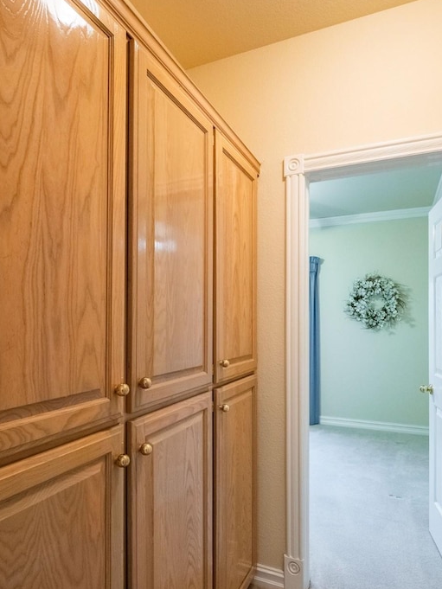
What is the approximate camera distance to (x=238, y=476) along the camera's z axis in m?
1.50

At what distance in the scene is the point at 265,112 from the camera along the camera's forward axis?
73.7 inches

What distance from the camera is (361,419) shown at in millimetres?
4342

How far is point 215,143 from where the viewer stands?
142 centimetres

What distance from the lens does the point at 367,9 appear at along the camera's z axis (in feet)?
5.40

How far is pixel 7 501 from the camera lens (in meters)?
0.62

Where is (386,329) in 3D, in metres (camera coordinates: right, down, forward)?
(2.08, 0.45, 4.32)

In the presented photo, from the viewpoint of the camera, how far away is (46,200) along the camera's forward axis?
0.71 meters

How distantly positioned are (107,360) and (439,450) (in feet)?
6.77

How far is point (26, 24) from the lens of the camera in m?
0.69

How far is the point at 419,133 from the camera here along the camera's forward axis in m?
1.55

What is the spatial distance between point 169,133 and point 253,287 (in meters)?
0.84

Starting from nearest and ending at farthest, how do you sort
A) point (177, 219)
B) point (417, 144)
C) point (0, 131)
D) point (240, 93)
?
point (0, 131)
point (177, 219)
point (417, 144)
point (240, 93)

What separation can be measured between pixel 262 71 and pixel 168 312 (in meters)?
1.51

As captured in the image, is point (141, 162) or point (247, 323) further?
point (247, 323)

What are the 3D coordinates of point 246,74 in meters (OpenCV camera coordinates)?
(0.14, -1.15, 1.93)

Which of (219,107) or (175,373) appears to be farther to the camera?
(219,107)

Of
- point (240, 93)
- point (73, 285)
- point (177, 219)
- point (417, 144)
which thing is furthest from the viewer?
point (240, 93)

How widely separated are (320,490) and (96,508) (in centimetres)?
245

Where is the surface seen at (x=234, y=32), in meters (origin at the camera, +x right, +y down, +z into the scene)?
(0.07, -1.27, 1.80)

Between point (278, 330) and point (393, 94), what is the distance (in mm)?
1193

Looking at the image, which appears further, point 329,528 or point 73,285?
point 329,528

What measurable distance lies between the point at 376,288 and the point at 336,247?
759 millimetres
